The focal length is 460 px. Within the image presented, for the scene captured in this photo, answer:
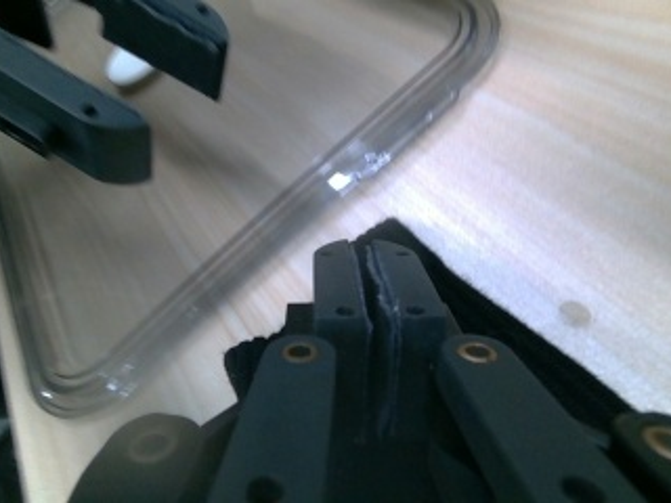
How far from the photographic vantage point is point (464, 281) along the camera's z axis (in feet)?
0.384

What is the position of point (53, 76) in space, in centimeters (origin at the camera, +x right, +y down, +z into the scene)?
(-5.9, -3.7, 9.2)

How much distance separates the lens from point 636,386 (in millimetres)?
94

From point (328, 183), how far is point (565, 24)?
0.290ft

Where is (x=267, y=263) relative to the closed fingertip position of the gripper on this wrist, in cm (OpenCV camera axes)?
(-2.6, -0.3, 2.8)

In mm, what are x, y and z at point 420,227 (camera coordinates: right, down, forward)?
(24, -7, 129)

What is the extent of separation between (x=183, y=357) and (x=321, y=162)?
0.077 metres

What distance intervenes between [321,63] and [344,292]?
0.123m

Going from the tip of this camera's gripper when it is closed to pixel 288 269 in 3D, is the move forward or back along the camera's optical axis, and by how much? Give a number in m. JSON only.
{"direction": "forward", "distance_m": 0.026}

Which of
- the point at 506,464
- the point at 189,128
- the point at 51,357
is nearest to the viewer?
the point at 506,464

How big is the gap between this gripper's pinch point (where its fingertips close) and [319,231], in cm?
3.2

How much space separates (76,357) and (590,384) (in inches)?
6.05

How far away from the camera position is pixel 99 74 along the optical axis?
24.7cm

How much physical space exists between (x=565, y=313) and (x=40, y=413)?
0.162 meters

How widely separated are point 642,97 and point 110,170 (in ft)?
0.447

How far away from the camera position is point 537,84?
13.6cm

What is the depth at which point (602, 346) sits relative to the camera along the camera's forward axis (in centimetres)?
10.0

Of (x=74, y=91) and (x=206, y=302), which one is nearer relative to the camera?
(x=74, y=91)

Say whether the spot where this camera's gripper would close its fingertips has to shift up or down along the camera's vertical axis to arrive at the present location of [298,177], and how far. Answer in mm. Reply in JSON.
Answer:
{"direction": "up", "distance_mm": 31}

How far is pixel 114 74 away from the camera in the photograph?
0.225 meters

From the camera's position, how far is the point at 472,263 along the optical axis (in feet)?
0.390

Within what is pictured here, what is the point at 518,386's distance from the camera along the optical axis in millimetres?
62

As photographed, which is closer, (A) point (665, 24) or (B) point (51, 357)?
(A) point (665, 24)

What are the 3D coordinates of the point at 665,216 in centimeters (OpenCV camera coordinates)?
(7.6, -0.8, 10.7)

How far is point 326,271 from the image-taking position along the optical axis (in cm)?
9.2

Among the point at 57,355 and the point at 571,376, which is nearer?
the point at 571,376

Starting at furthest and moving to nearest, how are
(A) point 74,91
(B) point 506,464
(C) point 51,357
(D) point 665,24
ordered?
(C) point 51,357
(D) point 665,24
(A) point 74,91
(B) point 506,464
